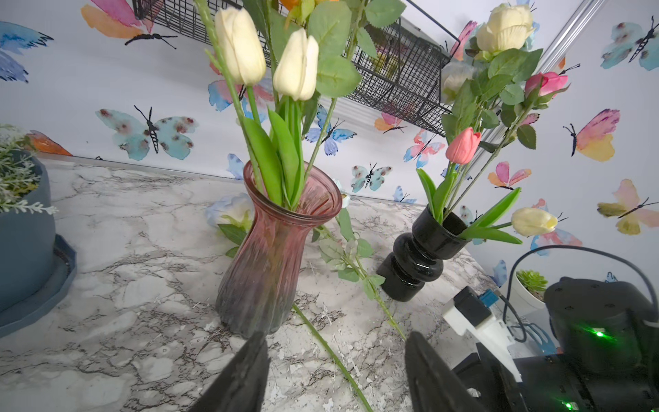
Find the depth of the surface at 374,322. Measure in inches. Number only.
16.3

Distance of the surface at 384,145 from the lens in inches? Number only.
26.7

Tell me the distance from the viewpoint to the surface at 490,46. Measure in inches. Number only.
14.6

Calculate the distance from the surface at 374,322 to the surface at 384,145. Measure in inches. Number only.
18.1

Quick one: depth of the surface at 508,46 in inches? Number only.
14.2

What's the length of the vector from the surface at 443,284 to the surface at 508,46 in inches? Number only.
18.6

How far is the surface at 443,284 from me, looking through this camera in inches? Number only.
23.0

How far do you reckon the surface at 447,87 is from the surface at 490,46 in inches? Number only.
3.8

